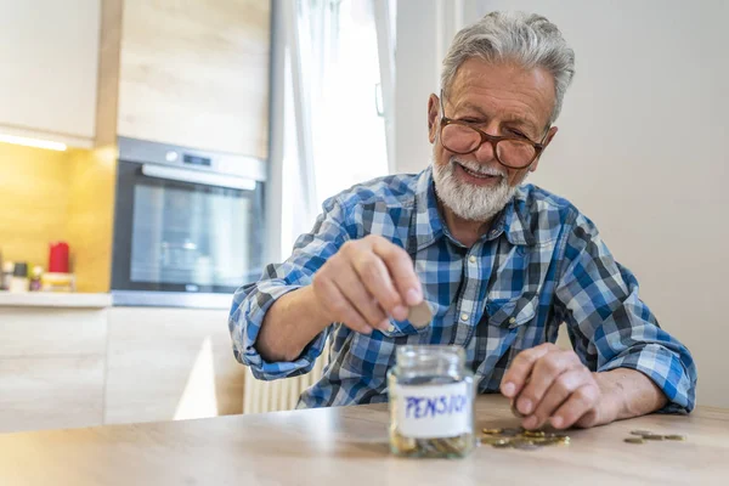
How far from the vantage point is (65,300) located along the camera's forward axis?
2.31 metres

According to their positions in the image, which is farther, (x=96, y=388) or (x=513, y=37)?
(x=96, y=388)

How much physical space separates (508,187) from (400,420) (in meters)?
0.78

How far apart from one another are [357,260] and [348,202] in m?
0.68

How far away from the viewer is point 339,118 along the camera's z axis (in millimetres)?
2863

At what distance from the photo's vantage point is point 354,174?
9.25 ft

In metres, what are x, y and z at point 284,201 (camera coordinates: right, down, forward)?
(-0.33, -0.18, 2.92)

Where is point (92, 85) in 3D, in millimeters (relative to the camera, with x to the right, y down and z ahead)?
(-1055, -611, 2705)

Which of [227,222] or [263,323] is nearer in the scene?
[263,323]

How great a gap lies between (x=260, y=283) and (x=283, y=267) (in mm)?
79

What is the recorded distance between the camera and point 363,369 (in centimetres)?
129

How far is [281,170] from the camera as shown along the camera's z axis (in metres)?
2.93

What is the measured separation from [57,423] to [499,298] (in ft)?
5.56

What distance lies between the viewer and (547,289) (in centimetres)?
136

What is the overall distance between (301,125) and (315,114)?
7cm

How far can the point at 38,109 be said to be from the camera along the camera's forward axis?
2.58 metres

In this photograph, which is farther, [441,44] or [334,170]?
[334,170]

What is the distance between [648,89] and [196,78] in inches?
72.3

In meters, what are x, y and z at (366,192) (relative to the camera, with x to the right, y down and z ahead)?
(0.00, -0.10, 1.41)

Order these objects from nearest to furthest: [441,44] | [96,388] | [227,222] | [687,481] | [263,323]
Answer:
[687,481], [263,323], [441,44], [96,388], [227,222]

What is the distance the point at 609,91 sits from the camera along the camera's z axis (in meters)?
1.63

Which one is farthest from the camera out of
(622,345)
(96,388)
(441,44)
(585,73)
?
(96,388)

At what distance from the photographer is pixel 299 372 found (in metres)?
1.05
